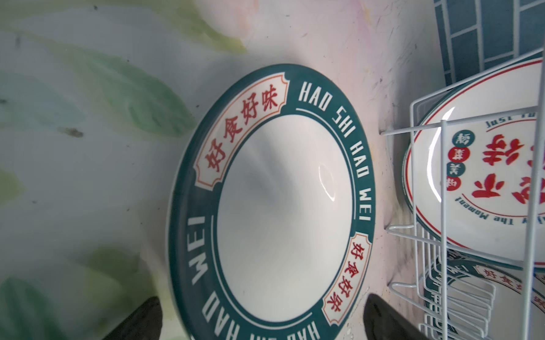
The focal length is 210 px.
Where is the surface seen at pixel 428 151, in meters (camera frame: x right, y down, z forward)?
(0.185, -0.019, 0.259)

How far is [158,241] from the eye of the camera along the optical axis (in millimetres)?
98

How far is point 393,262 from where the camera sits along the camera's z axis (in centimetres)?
28.7

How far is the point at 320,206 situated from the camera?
6.83 inches

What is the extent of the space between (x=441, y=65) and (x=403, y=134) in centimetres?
23.4

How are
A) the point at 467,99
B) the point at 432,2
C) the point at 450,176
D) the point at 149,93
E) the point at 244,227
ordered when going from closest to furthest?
the point at 149,93
the point at 244,227
the point at 467,99
the point at 450,176
the point at 432,2

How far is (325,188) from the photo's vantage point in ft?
0.582

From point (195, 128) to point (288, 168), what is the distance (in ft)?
0.225

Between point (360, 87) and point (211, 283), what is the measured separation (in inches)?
8.78

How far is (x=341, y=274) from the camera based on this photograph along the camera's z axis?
19.0 centimetres

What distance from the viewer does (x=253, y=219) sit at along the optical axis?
13.1 centimetres

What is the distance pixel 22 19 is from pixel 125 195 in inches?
2.67

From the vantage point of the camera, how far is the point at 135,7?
9.7 centimetres

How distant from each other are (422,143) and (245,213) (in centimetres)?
24.3

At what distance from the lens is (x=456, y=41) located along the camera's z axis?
43.5cm

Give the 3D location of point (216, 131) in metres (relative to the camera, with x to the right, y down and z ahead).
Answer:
(-0.030, -0.018, 0.109)

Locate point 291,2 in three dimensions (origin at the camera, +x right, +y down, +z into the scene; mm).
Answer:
(14, -115, 163)

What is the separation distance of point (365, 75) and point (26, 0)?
25.1cm

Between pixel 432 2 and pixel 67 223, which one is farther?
pixel 432 2

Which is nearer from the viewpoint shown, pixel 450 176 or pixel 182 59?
pixel 182 59

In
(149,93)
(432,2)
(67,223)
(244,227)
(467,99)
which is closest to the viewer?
(67,223)

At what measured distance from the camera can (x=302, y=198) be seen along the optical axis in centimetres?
15.9

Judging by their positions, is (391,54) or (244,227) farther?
(391,54)
